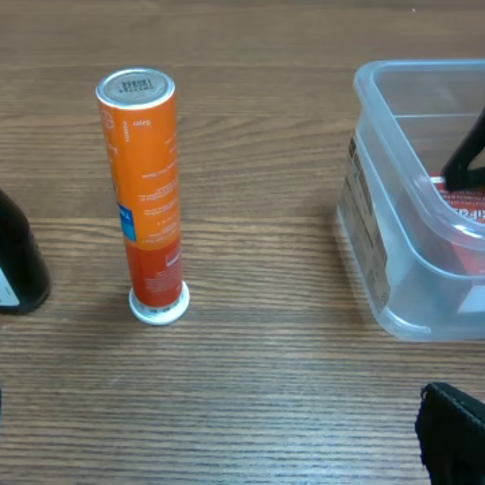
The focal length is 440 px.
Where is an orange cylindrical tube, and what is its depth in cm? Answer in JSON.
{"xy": [135, 92], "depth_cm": 14.9}
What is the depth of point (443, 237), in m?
0.166
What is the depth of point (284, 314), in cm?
25.0
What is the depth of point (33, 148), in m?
0.345
